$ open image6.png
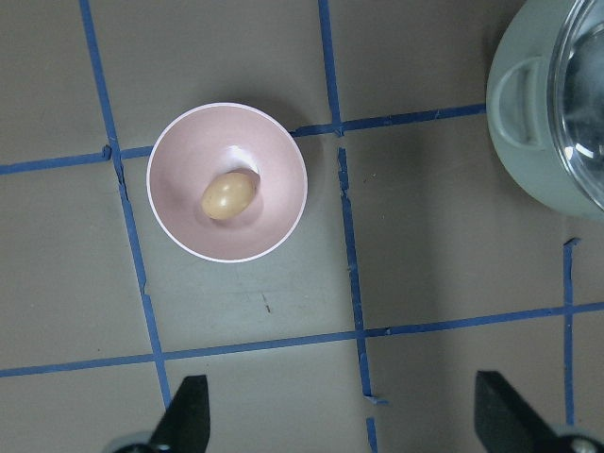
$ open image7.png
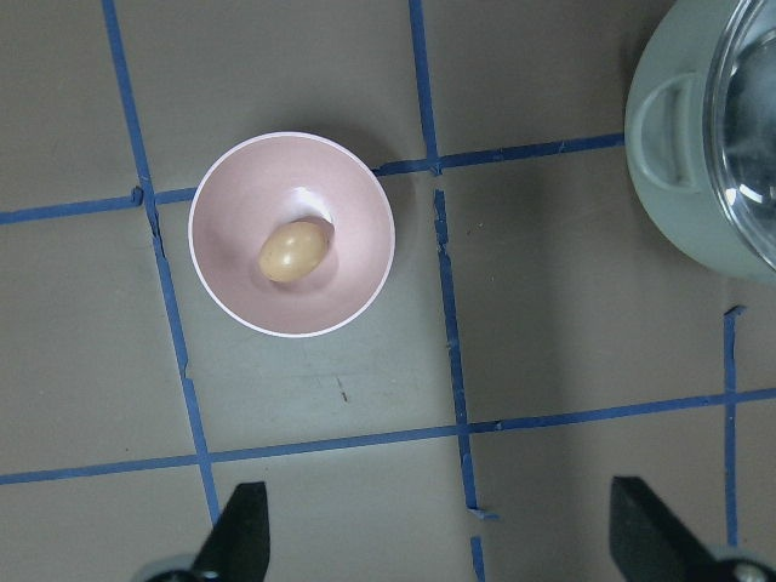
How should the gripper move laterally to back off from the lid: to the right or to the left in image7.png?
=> left
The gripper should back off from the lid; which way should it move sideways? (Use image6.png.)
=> left
